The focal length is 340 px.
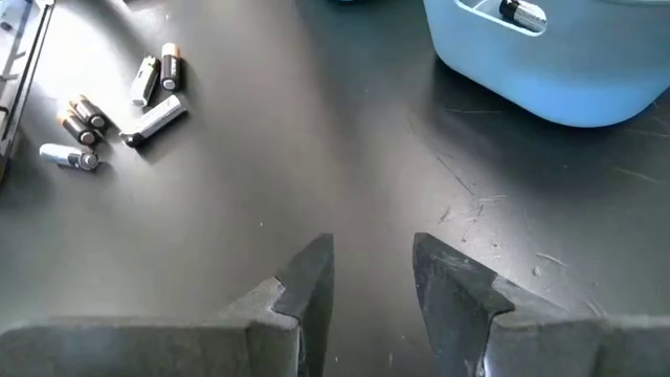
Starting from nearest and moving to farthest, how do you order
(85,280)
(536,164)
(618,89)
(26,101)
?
1. (618,89)
2. (536,164)
3. (85,280)
4. (26,101)

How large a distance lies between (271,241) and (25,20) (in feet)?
1.618

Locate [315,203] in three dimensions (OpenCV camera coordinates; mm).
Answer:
(-12, 8, 192)

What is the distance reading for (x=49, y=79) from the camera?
34.1 cm

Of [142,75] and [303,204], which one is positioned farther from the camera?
[142,75]

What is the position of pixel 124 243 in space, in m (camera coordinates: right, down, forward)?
(-0.135, 0.034, 0.215)

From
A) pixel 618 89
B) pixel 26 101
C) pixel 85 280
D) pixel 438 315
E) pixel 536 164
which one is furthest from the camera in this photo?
pixel 26 101

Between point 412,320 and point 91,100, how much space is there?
33.0 centimetres

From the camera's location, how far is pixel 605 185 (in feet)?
0.515

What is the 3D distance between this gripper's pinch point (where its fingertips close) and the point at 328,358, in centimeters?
7.3

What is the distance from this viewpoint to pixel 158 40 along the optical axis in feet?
1.068

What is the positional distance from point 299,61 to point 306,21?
0.048 m

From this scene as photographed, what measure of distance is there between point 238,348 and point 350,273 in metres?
0.135

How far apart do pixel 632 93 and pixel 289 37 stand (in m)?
0.226

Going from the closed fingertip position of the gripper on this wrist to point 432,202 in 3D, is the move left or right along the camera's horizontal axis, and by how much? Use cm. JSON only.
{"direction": "right", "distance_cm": 3.9}

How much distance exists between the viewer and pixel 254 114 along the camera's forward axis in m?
0.240

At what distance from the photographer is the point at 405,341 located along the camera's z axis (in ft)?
0.483

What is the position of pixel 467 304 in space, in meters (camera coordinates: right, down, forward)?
(0.026, 0.023, 0.067)

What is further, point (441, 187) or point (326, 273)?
point (441, 187)

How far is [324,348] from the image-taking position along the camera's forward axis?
0.289 ft

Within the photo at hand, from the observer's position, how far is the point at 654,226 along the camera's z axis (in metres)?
0.144

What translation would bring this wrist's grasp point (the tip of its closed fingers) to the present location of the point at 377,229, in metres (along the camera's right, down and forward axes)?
(0.011, 0.002, 0.066)

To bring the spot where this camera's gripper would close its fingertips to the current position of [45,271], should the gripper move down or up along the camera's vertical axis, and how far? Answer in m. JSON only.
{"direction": "down", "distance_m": 0.035}

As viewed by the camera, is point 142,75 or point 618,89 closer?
point 618,89

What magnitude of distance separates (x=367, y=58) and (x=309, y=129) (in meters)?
0.069

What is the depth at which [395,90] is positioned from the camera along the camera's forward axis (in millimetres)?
217

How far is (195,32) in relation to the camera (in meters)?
0.315
